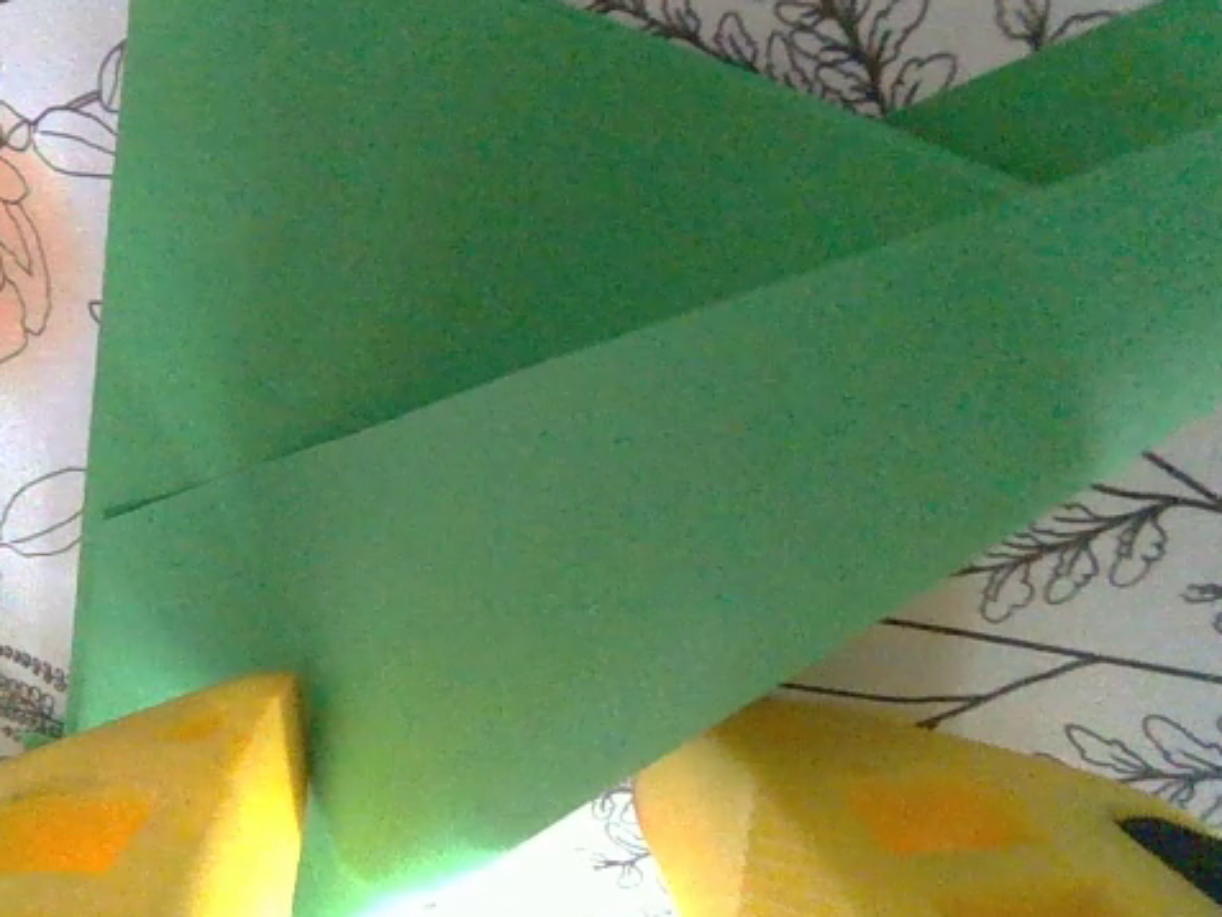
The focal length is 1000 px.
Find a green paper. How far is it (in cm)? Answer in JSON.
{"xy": [564, 370], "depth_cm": 7.3}
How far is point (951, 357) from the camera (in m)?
0.062
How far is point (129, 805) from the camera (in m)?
0.069
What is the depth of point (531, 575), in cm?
7.8
